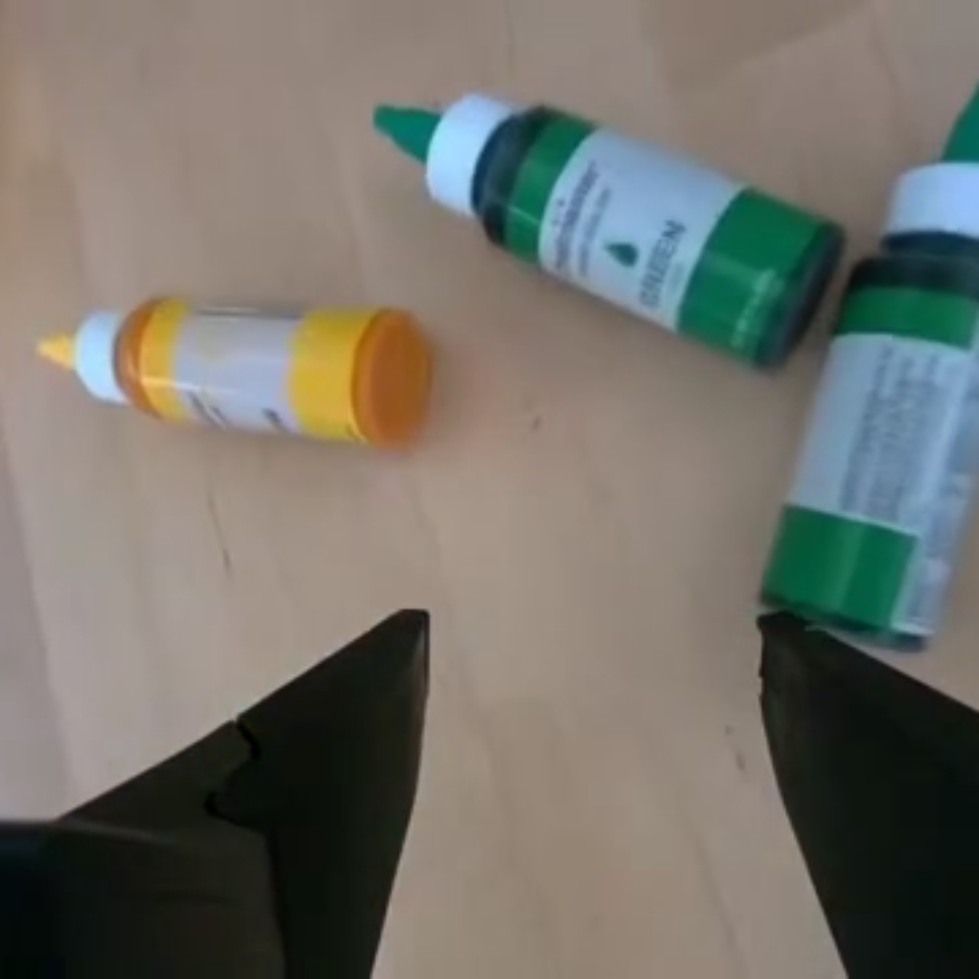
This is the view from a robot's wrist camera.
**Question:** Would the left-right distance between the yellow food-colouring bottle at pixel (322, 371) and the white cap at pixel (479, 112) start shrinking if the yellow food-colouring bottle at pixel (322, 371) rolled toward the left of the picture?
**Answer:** No

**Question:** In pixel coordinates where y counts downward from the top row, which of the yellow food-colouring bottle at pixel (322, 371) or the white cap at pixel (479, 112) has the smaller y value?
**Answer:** The white cap

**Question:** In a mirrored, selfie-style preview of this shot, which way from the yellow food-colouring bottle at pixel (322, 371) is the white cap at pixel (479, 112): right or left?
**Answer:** Left

